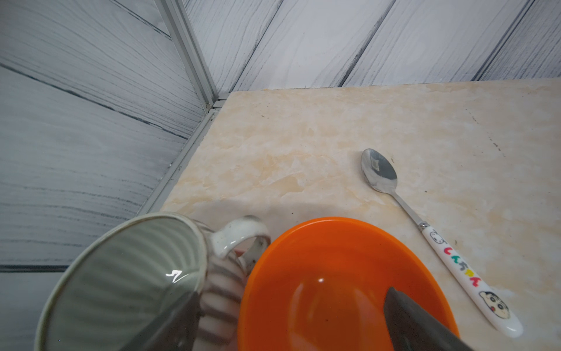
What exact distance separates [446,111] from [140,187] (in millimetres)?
473

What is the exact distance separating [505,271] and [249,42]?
423 mm

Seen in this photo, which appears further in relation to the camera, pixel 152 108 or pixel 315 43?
pixel 315 43

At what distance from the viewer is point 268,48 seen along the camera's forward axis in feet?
1.11

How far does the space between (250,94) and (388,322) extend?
0.40 m

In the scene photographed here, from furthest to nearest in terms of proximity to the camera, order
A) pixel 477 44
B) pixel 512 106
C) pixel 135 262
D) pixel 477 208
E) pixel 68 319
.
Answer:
pixel 477 44 → pixel 512 106 → pixel 477 208 → pixel 135 262 → pixel 68 319

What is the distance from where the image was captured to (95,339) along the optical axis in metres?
0.11

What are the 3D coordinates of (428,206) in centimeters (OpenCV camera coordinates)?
(14.6, 1.9, 20.3)

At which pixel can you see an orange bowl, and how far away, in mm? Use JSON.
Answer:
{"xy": [319, 274], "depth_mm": 156}

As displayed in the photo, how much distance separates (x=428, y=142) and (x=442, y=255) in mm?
153

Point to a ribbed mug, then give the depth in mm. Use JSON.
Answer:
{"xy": [127, 274], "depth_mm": 126}

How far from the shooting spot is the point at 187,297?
0.09 metres

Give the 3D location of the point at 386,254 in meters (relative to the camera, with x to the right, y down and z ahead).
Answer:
(0.064, 0.041, 0.126)

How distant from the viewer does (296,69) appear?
14.06 inches

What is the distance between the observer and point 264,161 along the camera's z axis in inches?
10.62

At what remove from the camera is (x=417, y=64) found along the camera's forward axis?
1.110 feet

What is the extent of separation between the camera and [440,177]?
223 mm

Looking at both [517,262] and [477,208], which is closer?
[517,262]

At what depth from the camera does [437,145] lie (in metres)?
0.25
